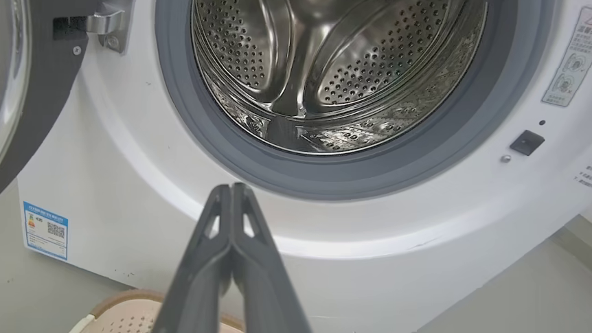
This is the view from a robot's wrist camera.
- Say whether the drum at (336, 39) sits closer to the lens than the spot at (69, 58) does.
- no
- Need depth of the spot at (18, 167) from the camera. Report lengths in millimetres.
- approximately 265mm
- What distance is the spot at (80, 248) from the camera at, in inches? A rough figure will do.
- approximately 19in
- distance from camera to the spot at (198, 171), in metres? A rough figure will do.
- approximately 0.40m
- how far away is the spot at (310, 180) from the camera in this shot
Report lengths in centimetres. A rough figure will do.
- approximately 41cm
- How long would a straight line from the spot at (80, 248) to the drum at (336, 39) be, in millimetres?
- approximately 595mm
